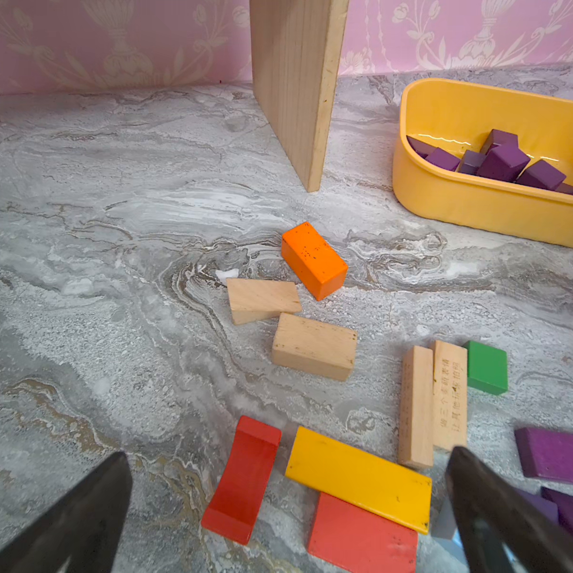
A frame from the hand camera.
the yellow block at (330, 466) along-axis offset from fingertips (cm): 7.1
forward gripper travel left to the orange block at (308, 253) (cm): 19.4
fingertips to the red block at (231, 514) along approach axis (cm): 4.5
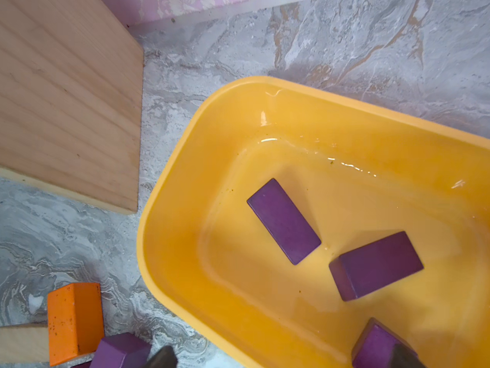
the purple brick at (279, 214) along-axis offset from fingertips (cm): 12.5
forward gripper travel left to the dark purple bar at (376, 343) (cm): 5.0
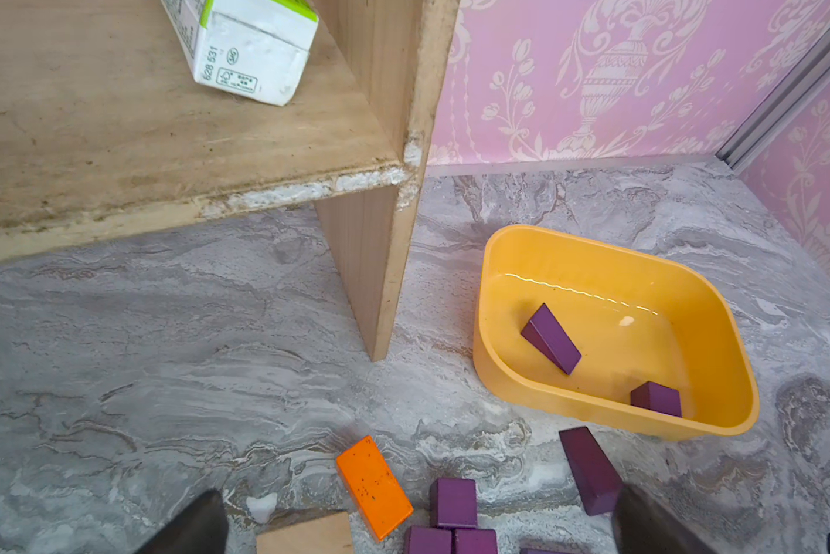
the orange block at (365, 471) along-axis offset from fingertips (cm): 13.3
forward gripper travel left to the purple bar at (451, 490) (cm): 12.9
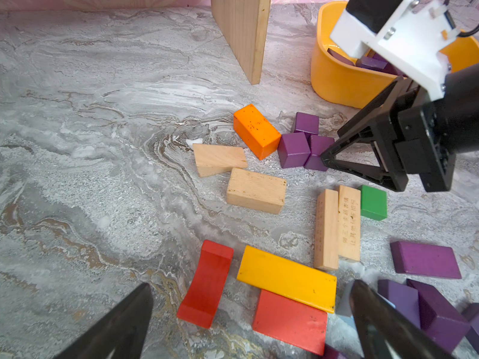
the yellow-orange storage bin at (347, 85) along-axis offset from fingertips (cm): 23.2
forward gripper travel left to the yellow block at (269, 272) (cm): 6.6
